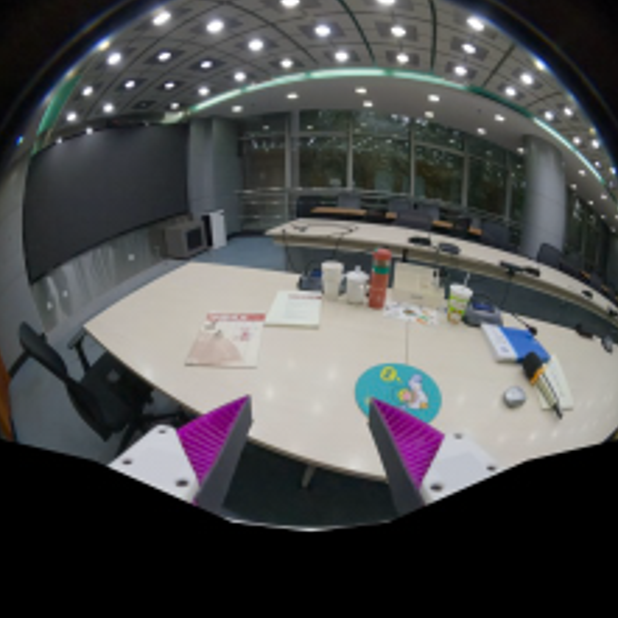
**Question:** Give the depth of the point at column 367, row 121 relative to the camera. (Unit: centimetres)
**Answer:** Its depth is about 391.3 centimetres.

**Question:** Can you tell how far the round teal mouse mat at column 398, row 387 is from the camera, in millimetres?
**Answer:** 559 millimetres or so.

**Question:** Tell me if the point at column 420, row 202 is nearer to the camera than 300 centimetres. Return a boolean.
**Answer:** False

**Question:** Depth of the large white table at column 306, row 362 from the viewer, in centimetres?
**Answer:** About 65.1 centimetres.

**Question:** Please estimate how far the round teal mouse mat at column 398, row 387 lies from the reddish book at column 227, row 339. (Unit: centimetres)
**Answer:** That's roughly 51.3 centimetres.

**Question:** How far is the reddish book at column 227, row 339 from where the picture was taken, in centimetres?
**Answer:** Looks like 72.9 centimetres.

